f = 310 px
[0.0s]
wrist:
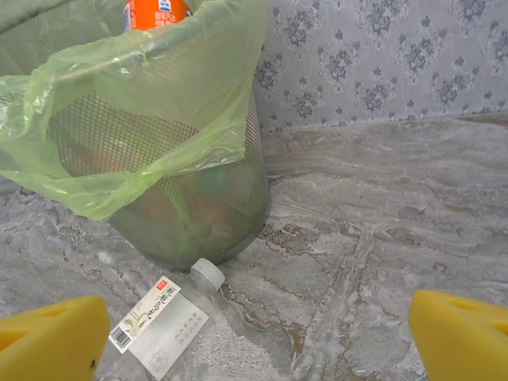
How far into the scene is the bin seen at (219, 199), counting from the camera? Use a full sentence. From the viewpoint of this photo, the bin seen at (219, 199) is 32.8 centimetres away.
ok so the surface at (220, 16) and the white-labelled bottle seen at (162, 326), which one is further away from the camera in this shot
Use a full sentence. Of the surface at (220, 16) and the white-labelled bottle seen at (162, 326), the more remote from the camera is the white-labelled bottle seen at (162, 326).
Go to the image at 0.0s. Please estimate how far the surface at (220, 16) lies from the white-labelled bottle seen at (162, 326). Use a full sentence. The distance from the surface at (220, 16) to the white-labelled bottle seen at (162, 326) is 32.0 centimetres.
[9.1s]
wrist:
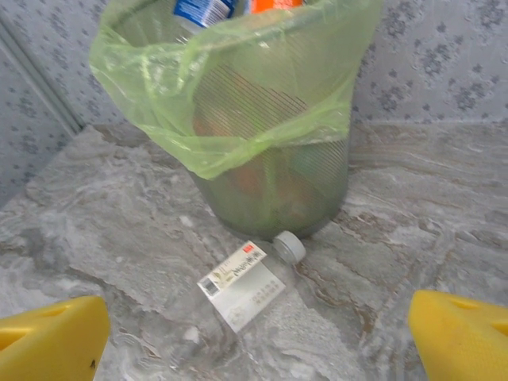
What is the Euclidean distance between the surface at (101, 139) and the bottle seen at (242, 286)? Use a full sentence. The Euclidean distance from the surface at (101, 139) to the bottle seen at (242, 286) measures 54.6 centimetres.
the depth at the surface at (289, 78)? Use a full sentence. The distance from the camera to the surface at (289, 78) comes out to 22.9 centimetres.
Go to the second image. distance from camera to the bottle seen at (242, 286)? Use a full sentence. The distance between the lens and the bottle seen at (242, 286) is 38.8 centimetres.
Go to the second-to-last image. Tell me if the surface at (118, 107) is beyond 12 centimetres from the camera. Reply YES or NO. YES.
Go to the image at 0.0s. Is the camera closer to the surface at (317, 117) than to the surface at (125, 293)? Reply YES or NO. NO.
